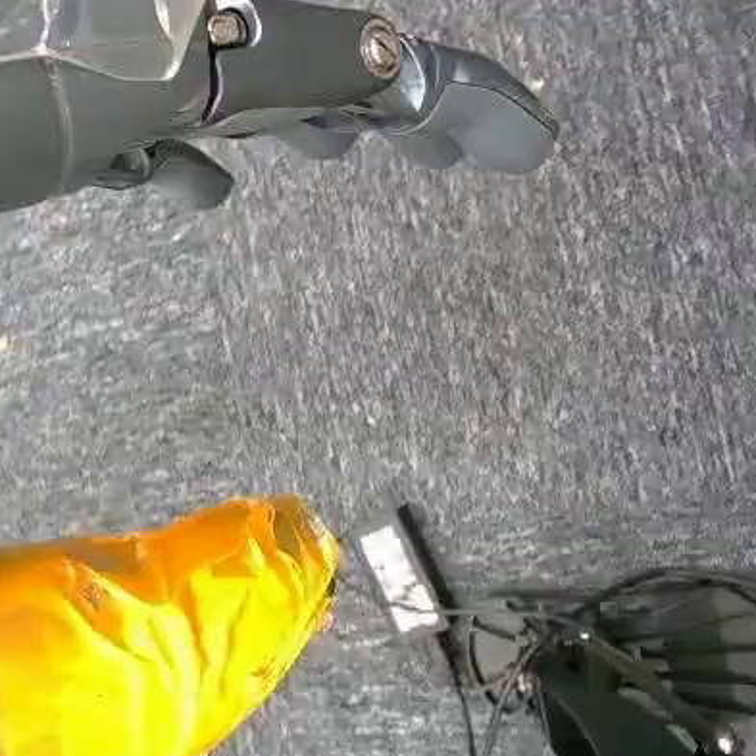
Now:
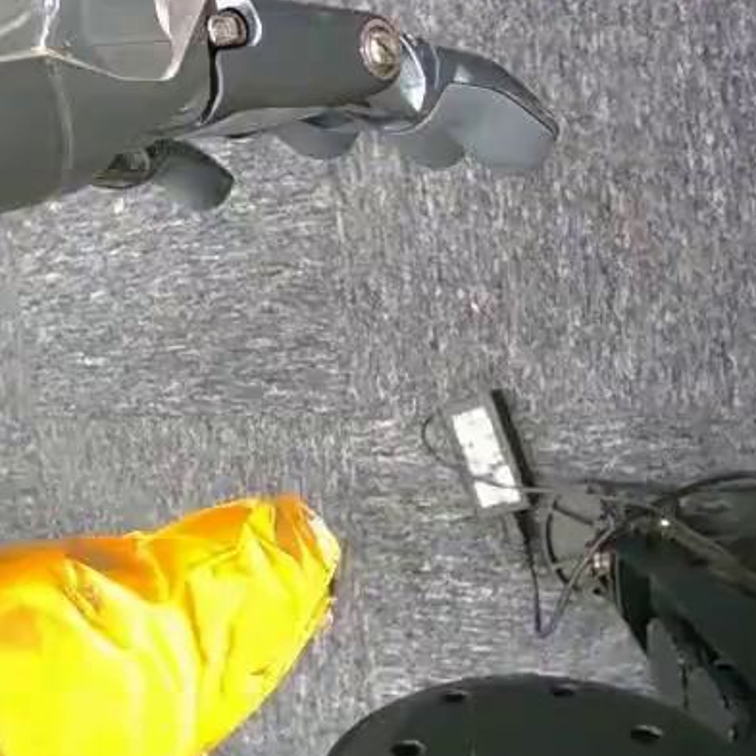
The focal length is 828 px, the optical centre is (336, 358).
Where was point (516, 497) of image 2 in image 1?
[435, 619]
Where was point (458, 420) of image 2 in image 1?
[367, 541]
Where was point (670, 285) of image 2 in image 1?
[561, 382]
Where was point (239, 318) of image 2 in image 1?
[134, 451]
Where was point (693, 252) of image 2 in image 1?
[579, 347]
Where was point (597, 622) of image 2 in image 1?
[535, 742]
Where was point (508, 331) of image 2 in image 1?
[408, 443]
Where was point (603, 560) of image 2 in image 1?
[526, 683]
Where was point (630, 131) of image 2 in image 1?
[501, 231]
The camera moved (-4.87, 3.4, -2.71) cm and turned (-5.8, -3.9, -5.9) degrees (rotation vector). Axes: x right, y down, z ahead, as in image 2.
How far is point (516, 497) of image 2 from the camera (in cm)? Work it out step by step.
In image 1: (435, 619)
Lens distortion: small
Corrected for the turn = (435, 619) rotated by (5.8, 3.9, 5.9) degrees = (466, 543)
Shift in x = 466 − 516 = -50 px
Pixels from centre = 466 − 336 = 130 px
Depth = (focal length × move right − pixels from centre × move ahead) / shift = (828 × (-4.87) − 130 × (-2.71)) / (-50) = (-4032.36 − (-352.3)) / (-50) = -3680.06 / (-50) = 73.6 cm
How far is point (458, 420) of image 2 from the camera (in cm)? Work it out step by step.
In image 1: (367, 541)
Lens distortion: small
Corrected for the turn = (367, 541) rotated by (5.8, 3.9, 5.9) degrees = (408, 460)
Shift in x = 408 − 458 = -50 px
Pixels from centre = 408 − 336 = 72 px
Depth = (focal length × move right − pixels from centre × move ahead) / shift = (828 × (-4.87) − 72 × (-2.71)) / (-50) = (-4032.36 − (-195.12)) / (-50) = -3837.24 / (-50) = 76.7 cm
